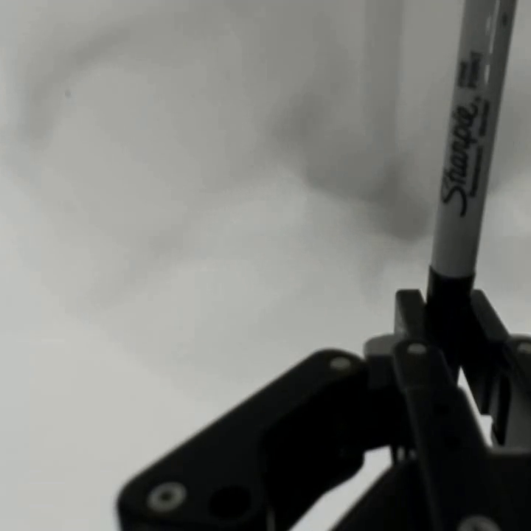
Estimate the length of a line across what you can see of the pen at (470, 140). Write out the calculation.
Real span ≈ 1.1 cm
Endpoints: (448, 137), (493, 143)
Apparent span = √((493 - 448)² + (143 - 137)²) = 45 px
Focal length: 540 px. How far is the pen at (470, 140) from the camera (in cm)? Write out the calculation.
Depth = focal length · real span / apparent span = 540 · 1.1 / 45 = 13.2 cm
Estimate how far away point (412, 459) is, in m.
0.09
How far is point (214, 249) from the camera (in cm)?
22.3
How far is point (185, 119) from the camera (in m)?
0.20
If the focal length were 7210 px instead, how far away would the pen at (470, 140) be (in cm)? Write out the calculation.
Depth = focal length · real span / apparent span = 7210 · 1.1 / 45 = 176.2 cm
